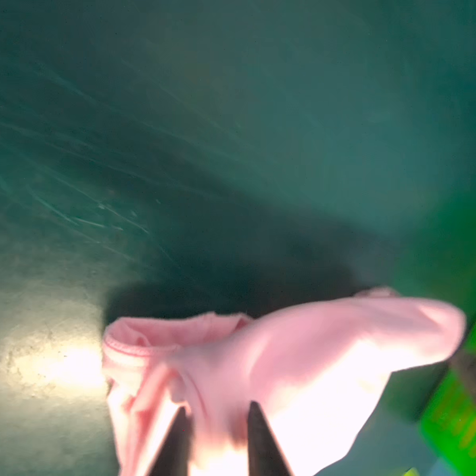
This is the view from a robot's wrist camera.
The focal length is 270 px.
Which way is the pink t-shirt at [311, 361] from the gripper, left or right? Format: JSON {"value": "right"}
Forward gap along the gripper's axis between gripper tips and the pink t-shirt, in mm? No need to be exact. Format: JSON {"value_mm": 40}
